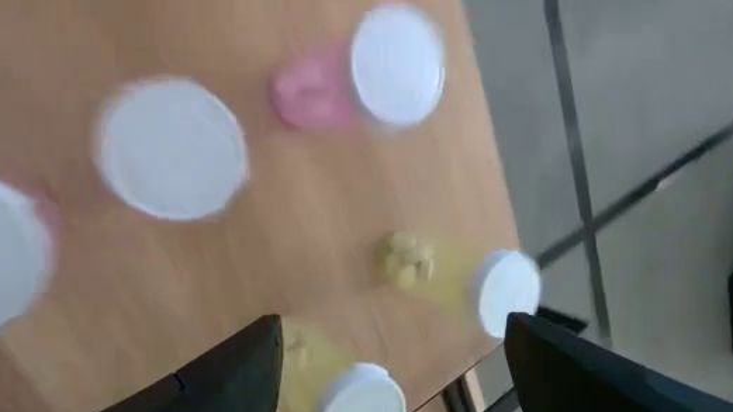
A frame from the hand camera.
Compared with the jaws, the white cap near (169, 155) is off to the left.
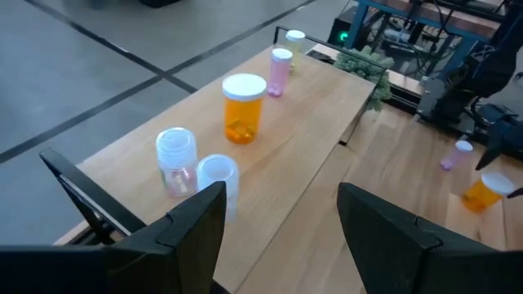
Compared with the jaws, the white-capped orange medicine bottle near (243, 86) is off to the left.
